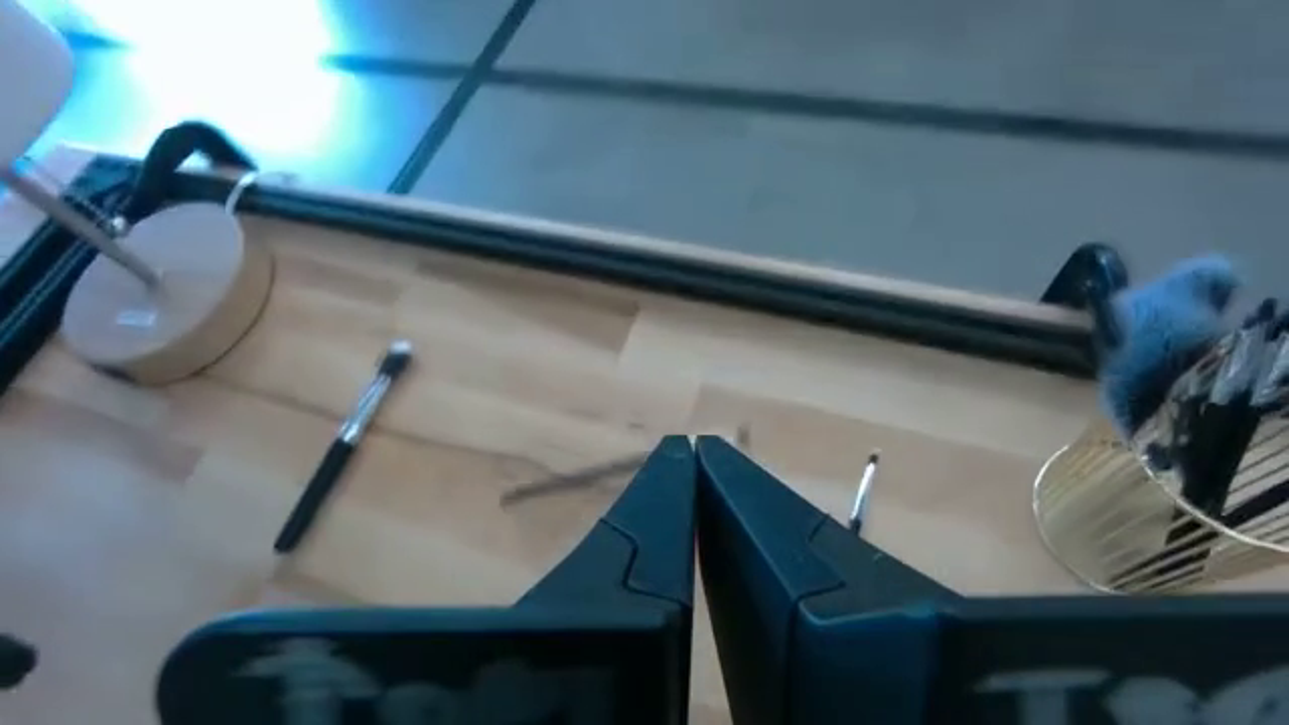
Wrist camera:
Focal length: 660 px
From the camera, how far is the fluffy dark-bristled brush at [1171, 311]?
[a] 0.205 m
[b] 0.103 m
[a]

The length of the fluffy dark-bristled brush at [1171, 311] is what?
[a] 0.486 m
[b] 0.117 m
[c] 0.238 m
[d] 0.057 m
[d]

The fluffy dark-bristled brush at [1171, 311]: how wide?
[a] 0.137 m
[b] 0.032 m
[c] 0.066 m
[b]

